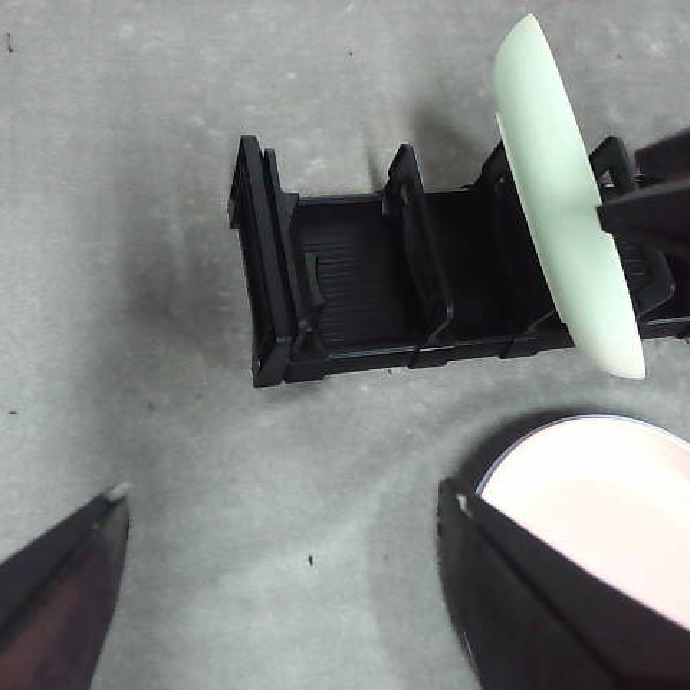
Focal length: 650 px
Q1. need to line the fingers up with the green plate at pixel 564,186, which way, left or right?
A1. right

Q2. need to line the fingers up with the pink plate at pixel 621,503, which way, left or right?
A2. right

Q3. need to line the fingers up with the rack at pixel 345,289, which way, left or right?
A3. right

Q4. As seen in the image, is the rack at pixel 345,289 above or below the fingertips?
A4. above

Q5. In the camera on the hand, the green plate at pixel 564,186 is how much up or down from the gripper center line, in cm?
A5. 3.7 cm up

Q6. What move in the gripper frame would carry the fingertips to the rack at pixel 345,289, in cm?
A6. 3.7 cm right; 4.0 cm down; 29.4 cm forward

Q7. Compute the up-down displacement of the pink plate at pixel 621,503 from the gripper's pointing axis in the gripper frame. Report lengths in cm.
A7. 16.0 cm down

